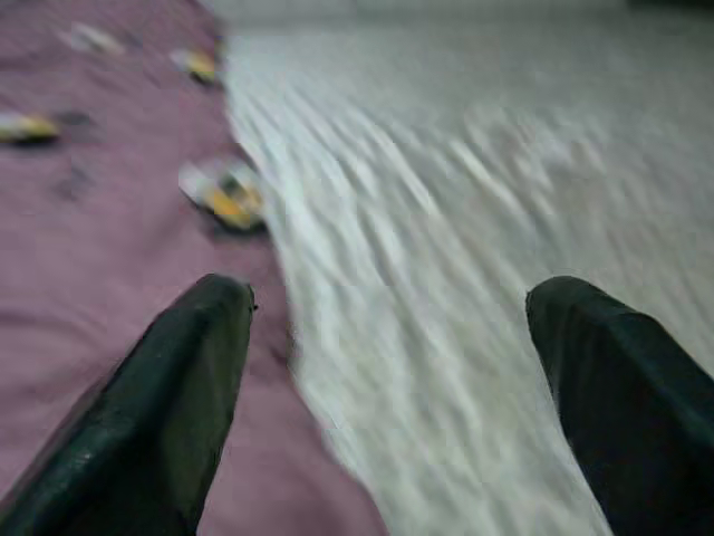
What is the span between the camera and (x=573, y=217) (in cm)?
39.5

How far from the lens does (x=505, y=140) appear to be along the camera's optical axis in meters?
0.541

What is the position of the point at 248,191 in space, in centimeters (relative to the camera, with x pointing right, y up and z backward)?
(-9.8, 6.7, -42.2)

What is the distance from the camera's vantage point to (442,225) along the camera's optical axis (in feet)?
1.290

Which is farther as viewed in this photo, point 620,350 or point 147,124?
point 147,124

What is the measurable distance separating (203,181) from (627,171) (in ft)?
1.367

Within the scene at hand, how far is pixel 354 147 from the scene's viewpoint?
536mm

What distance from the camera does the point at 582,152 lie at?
50.4 centimetres

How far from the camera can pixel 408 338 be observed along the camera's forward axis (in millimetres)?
284

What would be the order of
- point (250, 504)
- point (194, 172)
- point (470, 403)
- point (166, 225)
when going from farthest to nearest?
point (194, 172), point (166, 225), point (470, 403), point (250, 504)

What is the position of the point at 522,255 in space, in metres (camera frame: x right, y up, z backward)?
(0.130, 0.007, -0.352)

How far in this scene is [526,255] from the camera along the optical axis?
1.155ft

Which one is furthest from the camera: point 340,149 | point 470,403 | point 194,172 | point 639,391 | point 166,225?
point 340,149

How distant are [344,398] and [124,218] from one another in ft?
0.766

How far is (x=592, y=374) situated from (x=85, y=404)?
77 millimetres

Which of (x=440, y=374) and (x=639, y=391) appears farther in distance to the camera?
(x=440, y=374)

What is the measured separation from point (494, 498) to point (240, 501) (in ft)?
0.368

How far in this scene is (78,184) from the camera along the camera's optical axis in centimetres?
41.9

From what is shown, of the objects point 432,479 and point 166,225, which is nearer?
point 432,479

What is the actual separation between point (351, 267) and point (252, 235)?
0.268ft

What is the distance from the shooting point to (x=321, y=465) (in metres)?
0.217

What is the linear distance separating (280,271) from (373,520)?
0.181 meters

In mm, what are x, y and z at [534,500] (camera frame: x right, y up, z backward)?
(80, -104, -200)
